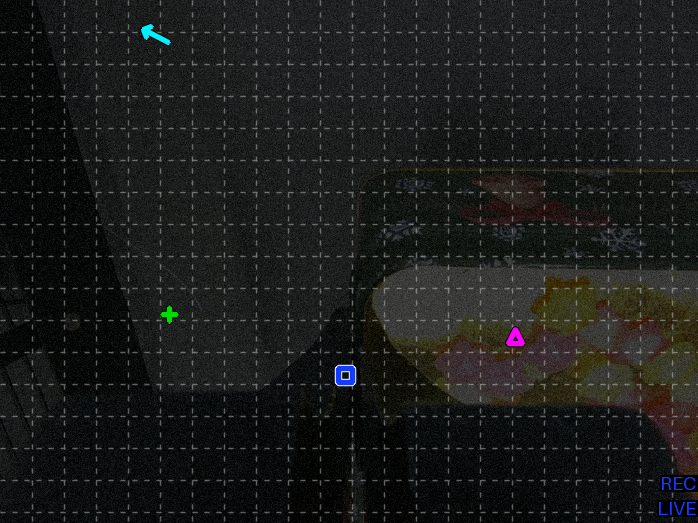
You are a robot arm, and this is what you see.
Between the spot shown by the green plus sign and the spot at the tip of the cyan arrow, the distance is one hundred forty-eight millimetres.
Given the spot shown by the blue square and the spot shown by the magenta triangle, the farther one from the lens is the spot shown by the magenta triangle.
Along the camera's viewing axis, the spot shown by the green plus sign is two hundred forty-five millimetres out.
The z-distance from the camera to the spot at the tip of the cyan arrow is two hundred two millimetres.
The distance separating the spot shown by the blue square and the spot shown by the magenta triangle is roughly eighty-six millimetres.
